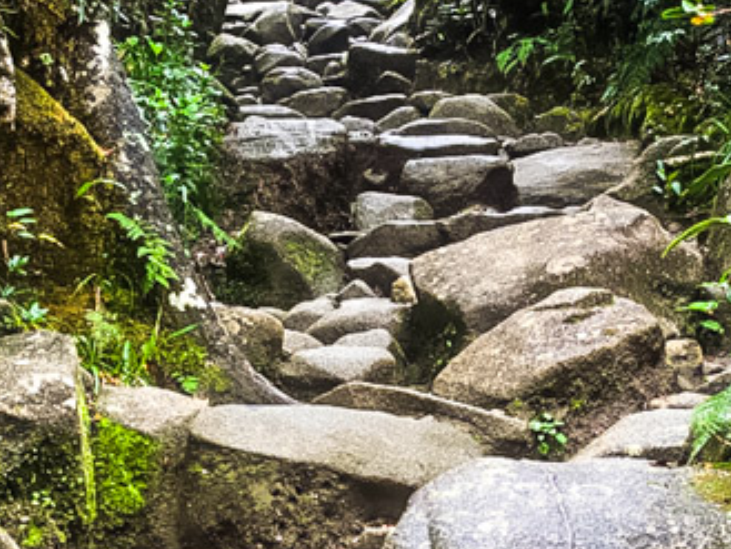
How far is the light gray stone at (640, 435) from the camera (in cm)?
434.6
